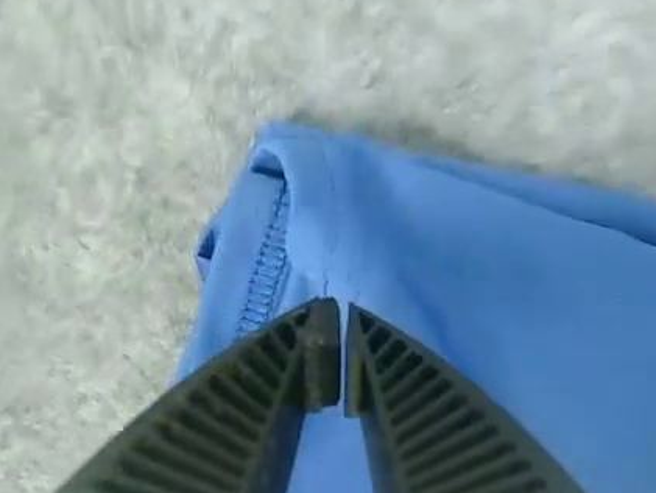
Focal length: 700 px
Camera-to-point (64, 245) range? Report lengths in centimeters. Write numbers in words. Twenty centimetres.
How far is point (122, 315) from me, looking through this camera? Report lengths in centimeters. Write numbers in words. Twenty-one centimetres.
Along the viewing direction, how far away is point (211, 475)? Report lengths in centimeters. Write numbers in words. Nine centimetres.
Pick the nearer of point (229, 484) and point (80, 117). Point (229, 484).
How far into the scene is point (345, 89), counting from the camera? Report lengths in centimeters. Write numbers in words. Eighteen centimetres.
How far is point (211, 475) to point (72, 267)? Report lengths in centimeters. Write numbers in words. Thirteen centimetres.
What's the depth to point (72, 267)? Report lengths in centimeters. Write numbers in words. Twenty centimetres.
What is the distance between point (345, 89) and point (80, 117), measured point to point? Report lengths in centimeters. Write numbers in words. Seven centimetres.
